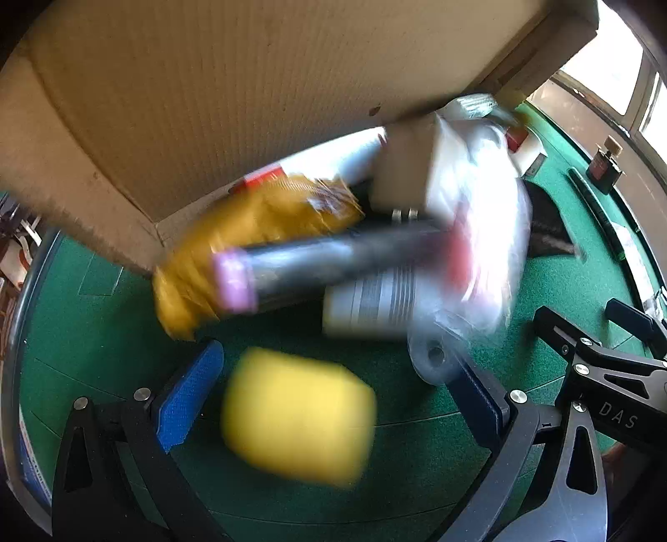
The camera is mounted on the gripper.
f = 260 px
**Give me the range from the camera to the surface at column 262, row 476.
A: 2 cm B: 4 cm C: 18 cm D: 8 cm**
D

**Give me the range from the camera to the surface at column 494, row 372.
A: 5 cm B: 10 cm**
B

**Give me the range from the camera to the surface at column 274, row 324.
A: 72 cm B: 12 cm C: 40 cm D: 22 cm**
B

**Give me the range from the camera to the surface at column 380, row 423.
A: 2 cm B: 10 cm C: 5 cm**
B

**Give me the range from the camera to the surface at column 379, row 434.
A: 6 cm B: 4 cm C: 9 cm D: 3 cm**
C

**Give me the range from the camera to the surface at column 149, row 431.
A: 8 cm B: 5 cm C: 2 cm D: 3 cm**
B

